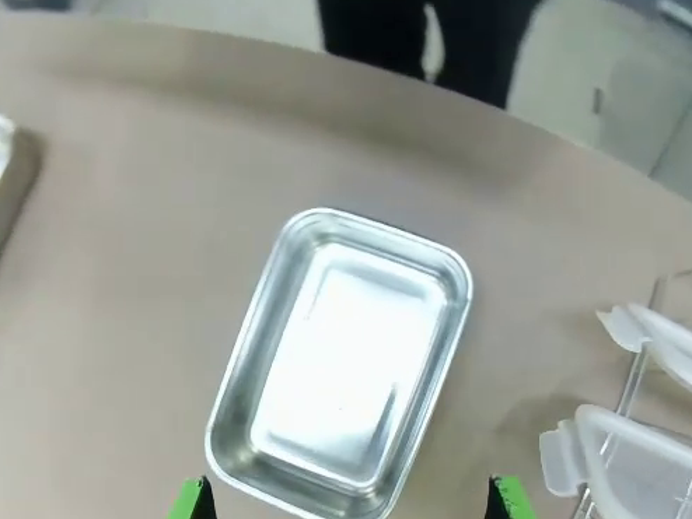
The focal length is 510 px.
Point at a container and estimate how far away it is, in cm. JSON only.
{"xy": [339, 361], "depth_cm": 35.8}
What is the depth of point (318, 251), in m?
0.362
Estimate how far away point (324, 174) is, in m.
0.371
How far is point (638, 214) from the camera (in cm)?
32.9
